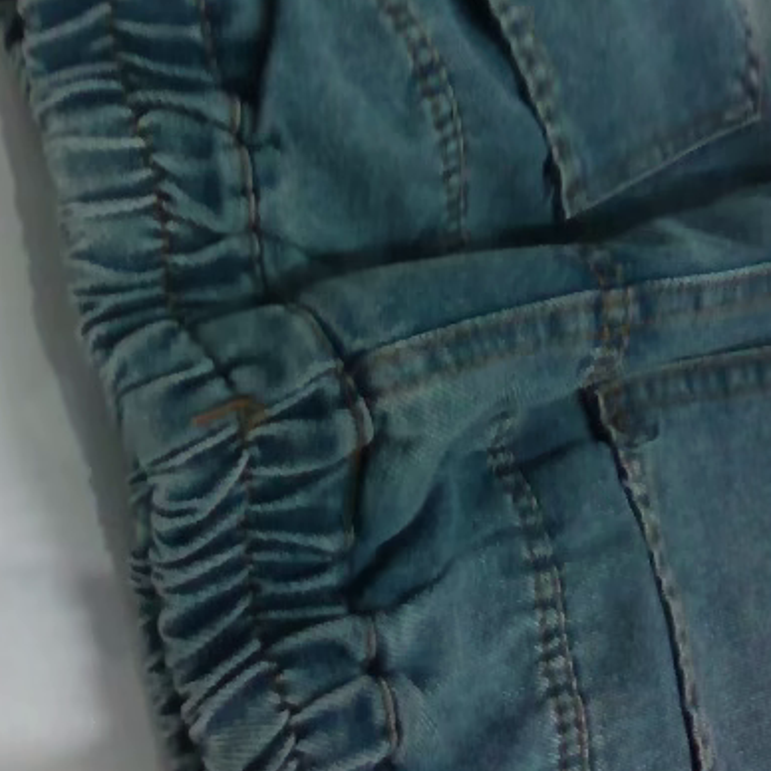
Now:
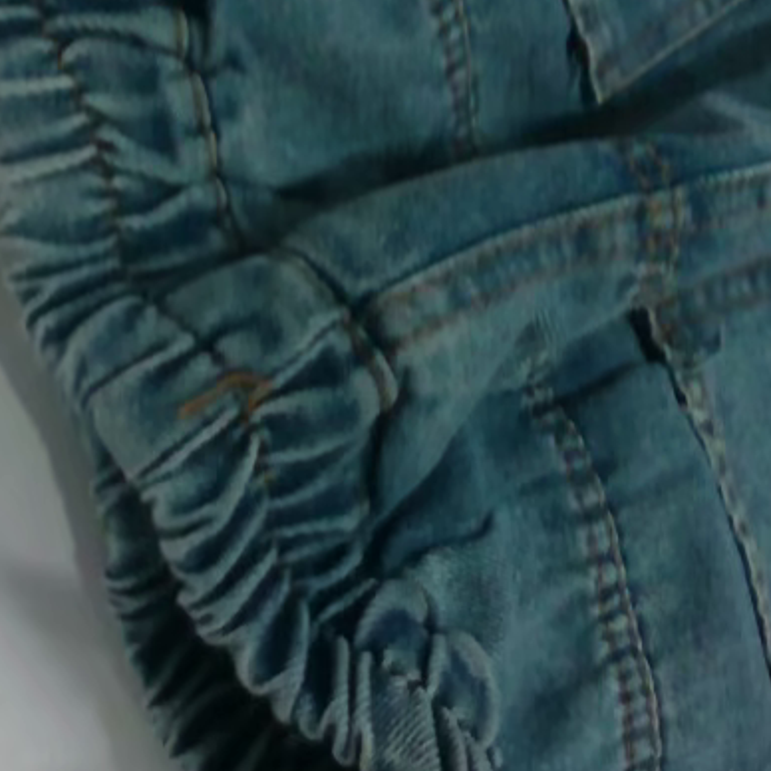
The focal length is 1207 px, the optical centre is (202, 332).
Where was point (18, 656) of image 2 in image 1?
[48, 628]
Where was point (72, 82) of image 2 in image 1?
[144, 143]
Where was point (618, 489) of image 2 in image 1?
[563, 546]
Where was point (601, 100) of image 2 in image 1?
[568, 216]
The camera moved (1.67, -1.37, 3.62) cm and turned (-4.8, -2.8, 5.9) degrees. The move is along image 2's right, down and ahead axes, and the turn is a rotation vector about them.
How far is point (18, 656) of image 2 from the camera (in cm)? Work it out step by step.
Match in image 1: (48, 628)
Lens distortion: small
Corrected for the turn = (48, 628) rotated by (4.8, 2.8, -5.9) degrees = (135, 533)
Parallax in y = 533 - 656 = -123 px
Pixels from centre = 533 - 332 = 201 px
Depth = (focal length × move down - pixels from centre × move ahead) / parallax = (1207 × (-1.37) - 201 × 3.62) / (-123) = (-1653.59 - 727.62) / (-123) = -2381.21 / (-123) = 19.4 cm
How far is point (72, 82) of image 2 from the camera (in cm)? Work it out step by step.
Match in image 1: (144, 143)
Lens distortion: small
Corrected for the turn = (144, 143) rotated by (4.8, 2.8, -5.9) degrees = (178, 42)
Parallax in x = 178 - 72 = 106 px
Pixels from centre = 178 - 202 = -24 px
Depth = (focal length × move right - pixels from centre × move ahead) / parallax = (1207 × 1.67 - (-24) × 3.62) / 106 = (2015.69 - (-86.88)) / 106 = 2102.57 / 106 = 19.8 cm
